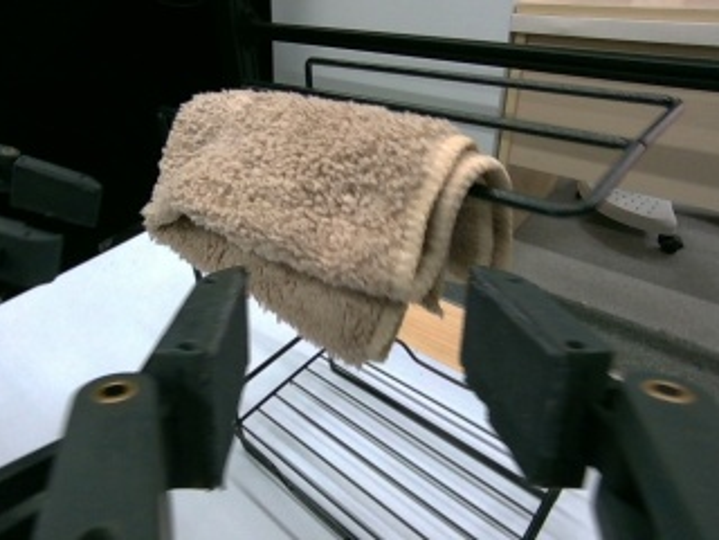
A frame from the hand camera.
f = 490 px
more remote of the spot at (x=93, y=280) and the towel at (x=322, y=203):
spot at (x=93, y=280)
est. distance the towel at (x=322, y=203) to the spot at (x=531, y=57) (mm):
932
the spot at (x=645, y=401) or the spot at (x=531, y=57) in front:
spot at (x=645, y=401)
direct distance the spot at (x=589, y=109)–the spot at (x=70, y=235) (mm):
1538
camera-to-spot at (x=259, y=518) distance (mm):
329
the spot at (x=423, y=491) depth estimate (mm):
347
distance camera to the spot at (x=589, y=109) (mm):
1237
the spot at (x=70, y=235) observed depth (mm):
1494
